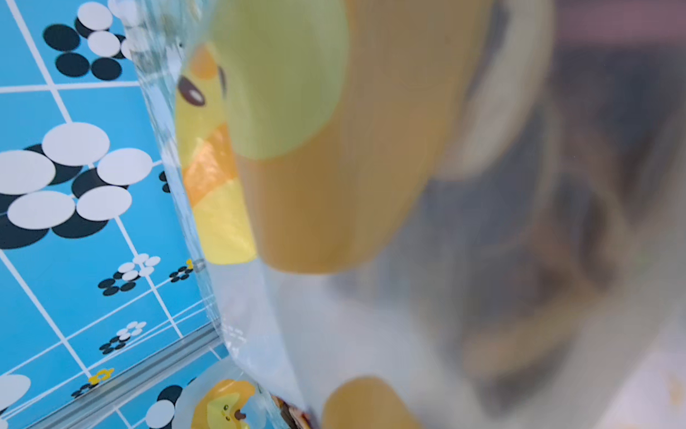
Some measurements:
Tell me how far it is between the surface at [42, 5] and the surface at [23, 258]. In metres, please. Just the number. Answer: 0.29
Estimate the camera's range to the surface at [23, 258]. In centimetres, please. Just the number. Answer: 53
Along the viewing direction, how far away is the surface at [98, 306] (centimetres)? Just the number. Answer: 65
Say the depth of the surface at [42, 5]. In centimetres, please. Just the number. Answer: 38
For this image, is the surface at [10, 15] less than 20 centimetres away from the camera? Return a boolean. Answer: false
